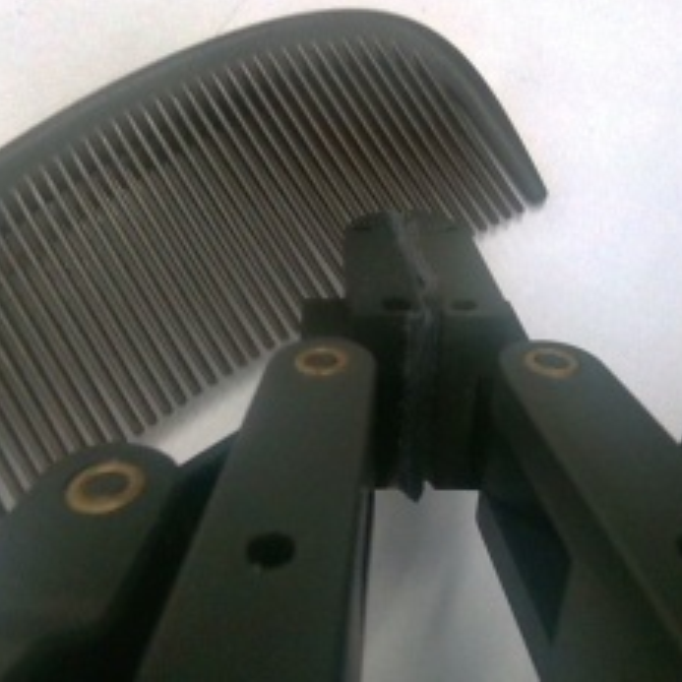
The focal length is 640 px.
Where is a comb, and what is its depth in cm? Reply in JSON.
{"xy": [98, 276], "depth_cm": 10.2}
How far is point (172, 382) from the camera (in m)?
0.101
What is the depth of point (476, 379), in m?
0.084
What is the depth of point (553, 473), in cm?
6.3
